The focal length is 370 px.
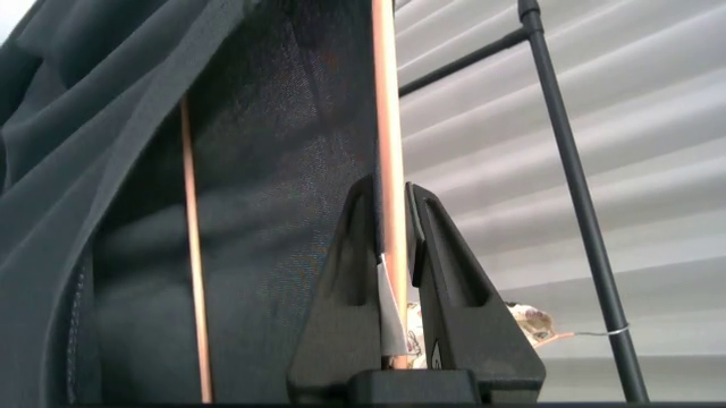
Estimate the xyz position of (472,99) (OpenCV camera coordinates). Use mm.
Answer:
(422, -397, 1390)

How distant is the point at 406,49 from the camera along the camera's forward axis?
1.620m

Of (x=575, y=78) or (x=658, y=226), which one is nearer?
(x=658, y=226)

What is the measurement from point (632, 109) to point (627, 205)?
11.31 inches

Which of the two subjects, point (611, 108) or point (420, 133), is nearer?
point (611, 108)

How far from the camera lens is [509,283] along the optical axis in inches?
43.95

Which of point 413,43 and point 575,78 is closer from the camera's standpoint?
point 575,78

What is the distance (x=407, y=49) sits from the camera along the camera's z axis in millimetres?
1621

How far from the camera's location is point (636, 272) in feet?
3.019

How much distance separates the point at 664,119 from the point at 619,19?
35.9 cm

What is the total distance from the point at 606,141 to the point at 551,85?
486 millimetres

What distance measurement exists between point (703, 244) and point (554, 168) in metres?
0.397

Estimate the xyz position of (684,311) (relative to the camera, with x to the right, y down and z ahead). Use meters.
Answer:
(0.760, 0.255, 0.847)

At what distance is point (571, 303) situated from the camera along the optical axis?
996mm

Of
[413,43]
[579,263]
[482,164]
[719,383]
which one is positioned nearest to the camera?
[719,383]

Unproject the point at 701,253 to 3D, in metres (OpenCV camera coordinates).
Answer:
(0.810, 0.120, 0.858)

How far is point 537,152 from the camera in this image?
3.849 feet

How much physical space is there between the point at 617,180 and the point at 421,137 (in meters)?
0.706

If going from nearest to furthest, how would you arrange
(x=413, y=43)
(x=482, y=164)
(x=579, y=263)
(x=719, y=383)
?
(x=719, y=383)
(x=579, y=263)
(x=482, y=164)
(x=413, y=43)

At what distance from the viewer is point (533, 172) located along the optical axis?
45.77 inches

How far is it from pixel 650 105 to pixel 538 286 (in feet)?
1.949

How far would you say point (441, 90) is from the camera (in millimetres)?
1475

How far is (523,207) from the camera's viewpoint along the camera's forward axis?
1.157 meters
